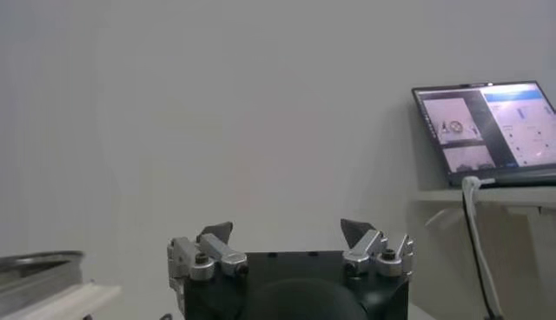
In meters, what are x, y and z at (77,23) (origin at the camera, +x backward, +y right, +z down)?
(-0.609, -0.435, -0.305)

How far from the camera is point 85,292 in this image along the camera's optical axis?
0.836 feet

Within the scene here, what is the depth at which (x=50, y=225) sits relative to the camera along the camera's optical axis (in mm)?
584

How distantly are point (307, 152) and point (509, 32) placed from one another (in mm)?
668

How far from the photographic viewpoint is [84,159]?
0.597 metres

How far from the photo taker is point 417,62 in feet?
2.353

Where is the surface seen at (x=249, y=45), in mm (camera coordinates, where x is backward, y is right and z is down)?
(-653, -69, -272)

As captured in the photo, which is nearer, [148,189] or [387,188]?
[148,189]

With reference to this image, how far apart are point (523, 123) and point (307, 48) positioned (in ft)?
1.819

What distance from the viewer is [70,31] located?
1.991 ft

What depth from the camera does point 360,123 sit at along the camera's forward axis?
68.0 centimetres

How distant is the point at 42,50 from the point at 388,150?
2.615ft

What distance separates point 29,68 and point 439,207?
918 millimetres

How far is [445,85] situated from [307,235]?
1.664 ft

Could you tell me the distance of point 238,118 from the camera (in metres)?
0.640

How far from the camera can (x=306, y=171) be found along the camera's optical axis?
2.141 feet

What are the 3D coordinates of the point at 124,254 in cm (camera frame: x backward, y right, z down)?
(-59.5, -32.5, 18.7)

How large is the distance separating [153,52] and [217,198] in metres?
0.349

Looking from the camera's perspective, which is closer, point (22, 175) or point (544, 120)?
point (22, 175)

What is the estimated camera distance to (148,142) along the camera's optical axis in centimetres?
61.4
